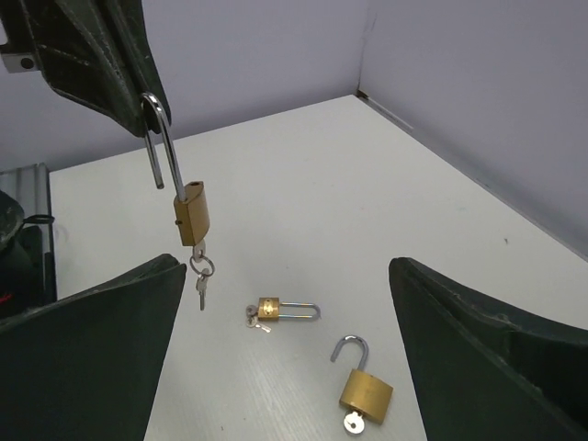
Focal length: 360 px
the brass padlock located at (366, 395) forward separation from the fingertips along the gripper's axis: 19mm
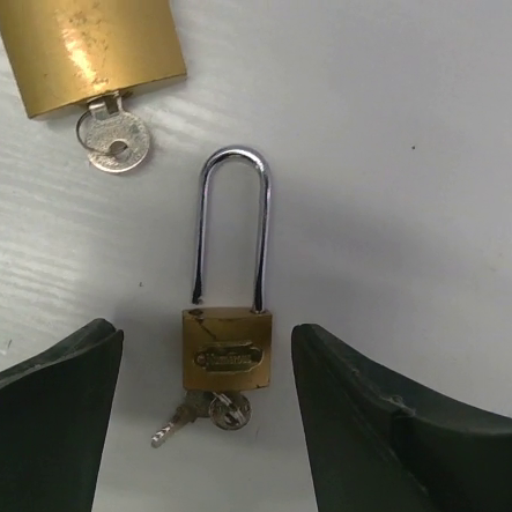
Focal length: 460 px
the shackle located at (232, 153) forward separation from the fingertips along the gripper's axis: 42mm
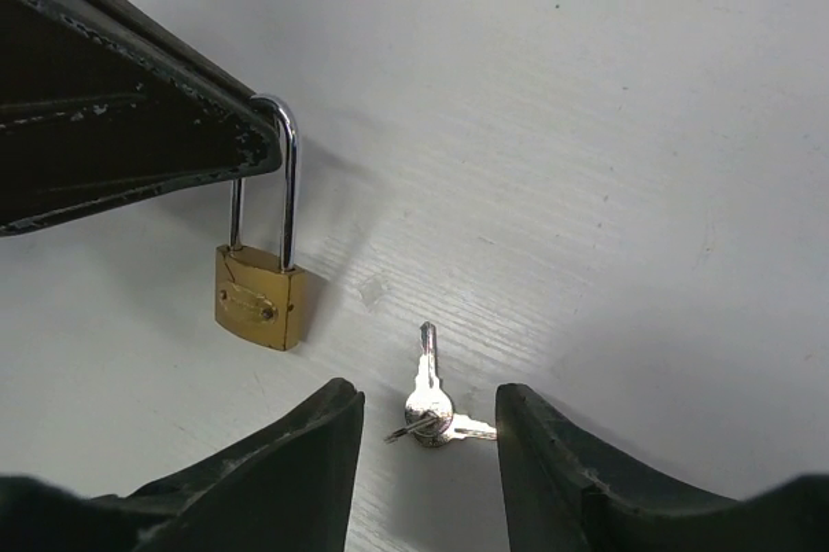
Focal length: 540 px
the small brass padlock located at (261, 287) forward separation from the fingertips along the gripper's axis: 40mm
